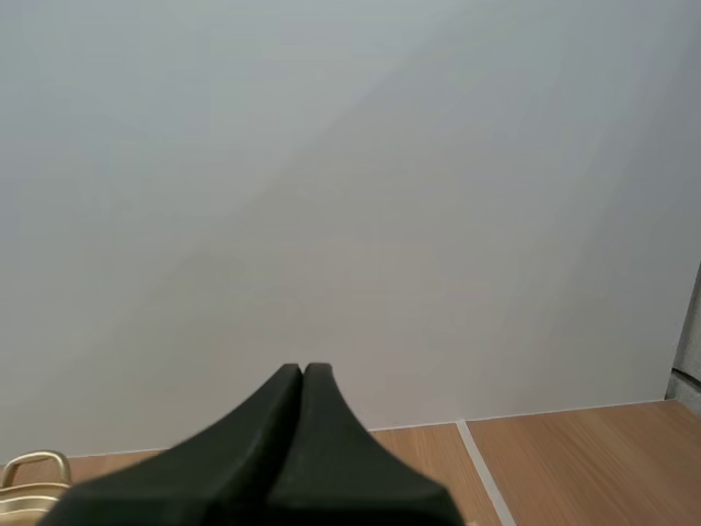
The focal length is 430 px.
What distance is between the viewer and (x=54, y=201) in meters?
0.377

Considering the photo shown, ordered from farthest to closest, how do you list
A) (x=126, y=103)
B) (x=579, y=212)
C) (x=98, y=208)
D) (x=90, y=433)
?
1. (x=90, y=433)
2. (x=579, y=212)
3. (x=98, y=208)
4. (x=126, y=103)

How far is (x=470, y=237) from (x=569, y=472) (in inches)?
10.09

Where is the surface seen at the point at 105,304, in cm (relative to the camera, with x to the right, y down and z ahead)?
(-24.6, 3.6, 41.8)

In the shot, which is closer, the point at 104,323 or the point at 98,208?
the point at 98,208

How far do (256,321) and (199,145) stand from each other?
17.9 centimetres

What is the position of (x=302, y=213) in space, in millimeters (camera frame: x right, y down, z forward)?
(-47, -51, 396)

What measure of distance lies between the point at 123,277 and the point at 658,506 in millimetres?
541

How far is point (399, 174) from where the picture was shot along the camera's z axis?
1.275ft

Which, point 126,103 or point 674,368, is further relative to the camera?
point 674,368

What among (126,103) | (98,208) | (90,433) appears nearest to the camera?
(126,103)

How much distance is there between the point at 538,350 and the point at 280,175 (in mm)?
336

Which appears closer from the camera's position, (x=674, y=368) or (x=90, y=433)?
(x=90, y=433)

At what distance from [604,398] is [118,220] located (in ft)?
1.862

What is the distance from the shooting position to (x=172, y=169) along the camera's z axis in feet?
1.225

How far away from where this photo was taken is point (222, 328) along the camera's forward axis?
1.431 feet

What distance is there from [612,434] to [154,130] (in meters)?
0.560

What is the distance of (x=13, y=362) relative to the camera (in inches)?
17.16

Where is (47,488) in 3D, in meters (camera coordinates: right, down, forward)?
(-0.249, 0.180, 0.343)

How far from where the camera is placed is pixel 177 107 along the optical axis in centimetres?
35.4

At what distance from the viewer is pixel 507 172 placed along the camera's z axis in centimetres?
39.4

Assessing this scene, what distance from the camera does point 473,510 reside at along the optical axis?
1.273 ft

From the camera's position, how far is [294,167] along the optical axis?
1.246 feet
